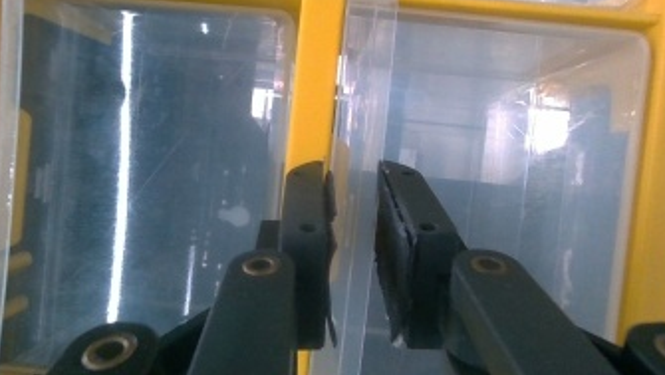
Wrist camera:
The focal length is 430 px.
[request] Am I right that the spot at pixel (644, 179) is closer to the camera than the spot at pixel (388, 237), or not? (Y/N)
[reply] N
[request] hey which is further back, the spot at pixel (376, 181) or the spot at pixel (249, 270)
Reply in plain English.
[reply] The spot at pixel (376, 181) is the more distant one.
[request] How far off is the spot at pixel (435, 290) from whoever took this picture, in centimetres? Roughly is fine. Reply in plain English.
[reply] Its depth is about 8 cm.
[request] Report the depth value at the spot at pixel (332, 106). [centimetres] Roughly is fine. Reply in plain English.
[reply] 11 cm from the camera.
